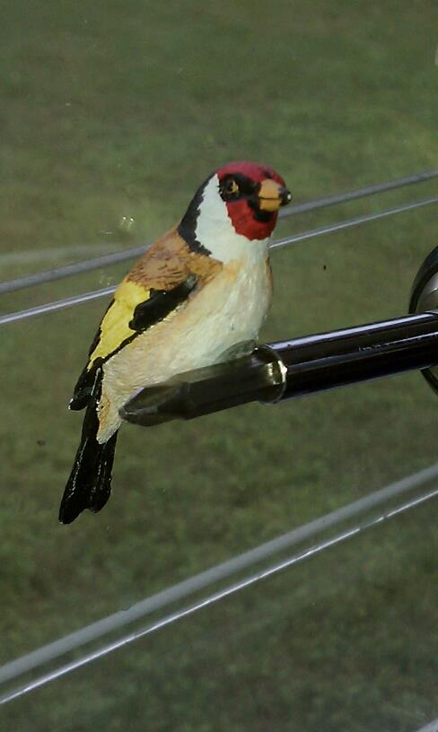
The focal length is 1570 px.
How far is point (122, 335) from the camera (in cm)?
42.4
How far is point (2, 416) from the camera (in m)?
0.552
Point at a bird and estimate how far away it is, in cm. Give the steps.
Position in the image: (178, 312)
Edge pixels: (59, 519), (272, 169)
Size in pixels = sqrt((272 - 59)^2 + (519 - 169)^2) = 410 px
True size ≈ 10.8 cm
Depth = focal length * true size / size in pixels = 1570 * 10.8 / 410 = 41.4 cm
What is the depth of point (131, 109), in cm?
57.1
